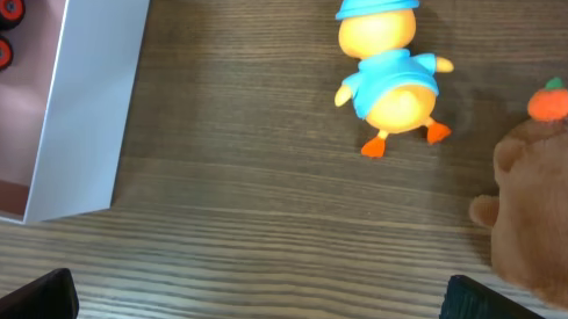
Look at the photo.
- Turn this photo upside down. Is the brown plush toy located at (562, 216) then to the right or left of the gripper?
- left
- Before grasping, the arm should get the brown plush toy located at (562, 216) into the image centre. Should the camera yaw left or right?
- right
